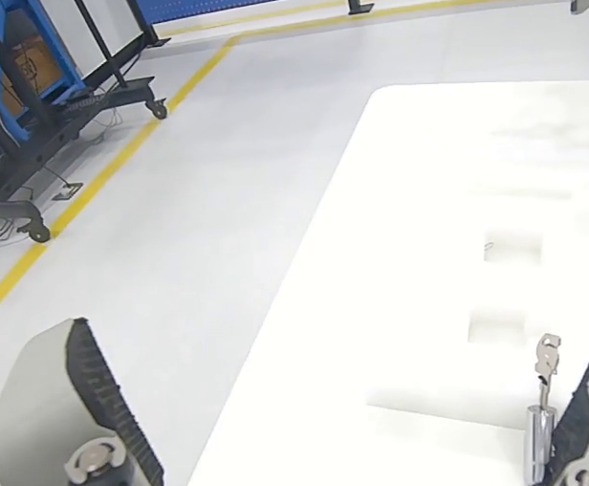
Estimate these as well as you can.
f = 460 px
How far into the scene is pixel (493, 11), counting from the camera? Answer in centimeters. 264.8
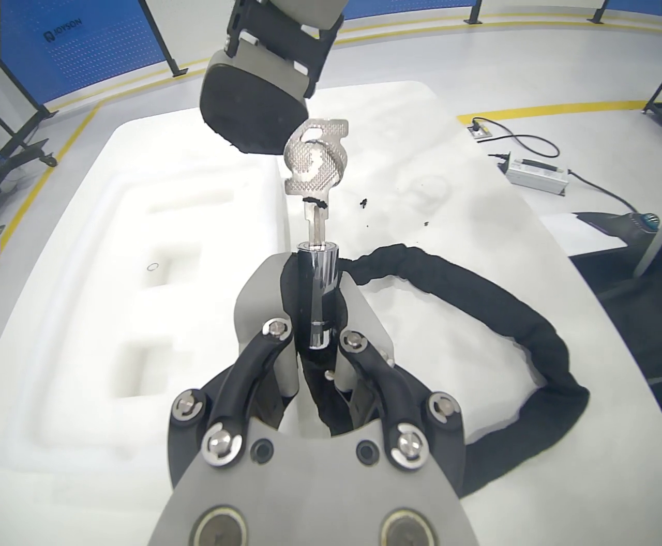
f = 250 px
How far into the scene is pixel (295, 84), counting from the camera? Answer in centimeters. 12.2
